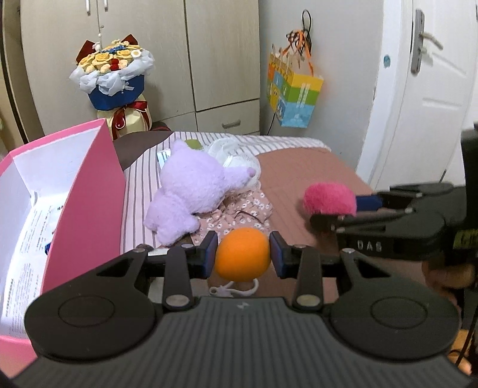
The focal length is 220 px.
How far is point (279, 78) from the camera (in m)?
0.714
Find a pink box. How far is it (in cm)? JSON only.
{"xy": [87, 191], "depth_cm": 17.0}
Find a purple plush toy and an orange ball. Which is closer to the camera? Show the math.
Purple plush toy: pixel (191, 191), depth ≈ 20.9 cm
Orange ball: pixel (243, 254), depth ≈ 12.9 cm
Comparison: 12.9 < 20.9
Closer: orange ball
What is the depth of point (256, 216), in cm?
23.3
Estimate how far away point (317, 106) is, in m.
0.724
